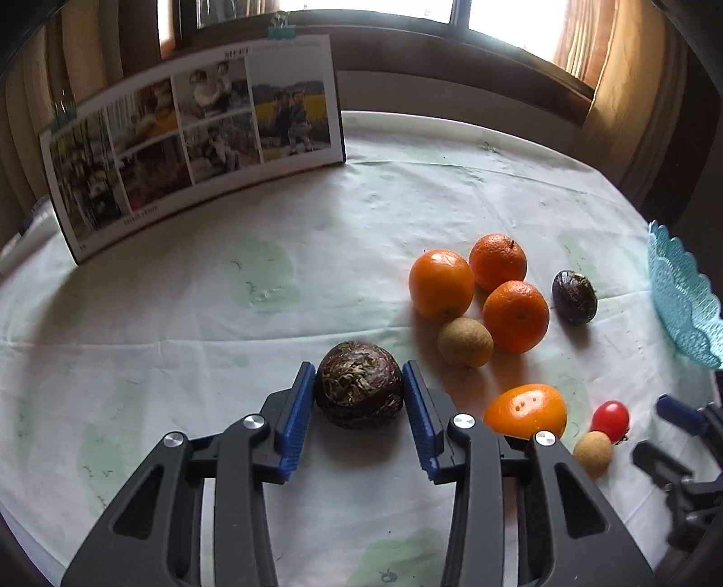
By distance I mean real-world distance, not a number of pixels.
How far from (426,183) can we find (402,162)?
4.3cm

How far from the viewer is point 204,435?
0.106 metres

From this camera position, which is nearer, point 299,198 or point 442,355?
point 442,355

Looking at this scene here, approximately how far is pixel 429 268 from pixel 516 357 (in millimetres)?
75

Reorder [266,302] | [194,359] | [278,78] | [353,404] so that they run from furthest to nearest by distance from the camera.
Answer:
[278,78] > [266,302] > [194,359] > [353,404]

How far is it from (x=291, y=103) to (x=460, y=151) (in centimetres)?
21.6

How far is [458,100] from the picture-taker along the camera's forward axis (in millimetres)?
526

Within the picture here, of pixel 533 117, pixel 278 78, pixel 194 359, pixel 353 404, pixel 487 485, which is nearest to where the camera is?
pixel 487 485

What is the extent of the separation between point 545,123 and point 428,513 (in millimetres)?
941

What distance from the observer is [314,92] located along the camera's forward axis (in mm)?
202

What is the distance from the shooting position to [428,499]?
9.6cm

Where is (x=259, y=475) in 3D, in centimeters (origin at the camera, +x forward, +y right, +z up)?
(6.3, -2.8, -5.0)

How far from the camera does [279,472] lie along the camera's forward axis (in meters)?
0.062

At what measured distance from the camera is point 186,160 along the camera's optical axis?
0.182 metres

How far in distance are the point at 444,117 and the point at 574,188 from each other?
0.401 metres

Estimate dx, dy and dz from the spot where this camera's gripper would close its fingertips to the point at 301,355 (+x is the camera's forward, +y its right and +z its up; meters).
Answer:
(0.006, -0.029, 0.006)

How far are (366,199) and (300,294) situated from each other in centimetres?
10.6

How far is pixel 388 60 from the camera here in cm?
44.5

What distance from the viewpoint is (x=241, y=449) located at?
6.4 centimetres

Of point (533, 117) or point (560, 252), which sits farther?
point (533, 117)

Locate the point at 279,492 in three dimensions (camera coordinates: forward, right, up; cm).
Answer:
(9.5, -3.4, -8.4)

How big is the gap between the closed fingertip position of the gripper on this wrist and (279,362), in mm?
39

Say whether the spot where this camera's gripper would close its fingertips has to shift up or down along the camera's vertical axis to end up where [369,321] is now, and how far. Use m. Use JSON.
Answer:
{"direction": "up", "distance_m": 0.022}

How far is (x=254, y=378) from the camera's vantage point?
0.126 m

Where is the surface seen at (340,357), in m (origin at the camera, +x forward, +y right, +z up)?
(0.116, -0.008, -0.025)

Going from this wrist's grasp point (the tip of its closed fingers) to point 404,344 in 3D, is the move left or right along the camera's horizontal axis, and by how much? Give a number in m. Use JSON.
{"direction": "right", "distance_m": 0.024}

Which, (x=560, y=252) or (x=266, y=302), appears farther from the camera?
(x=560, y=252)
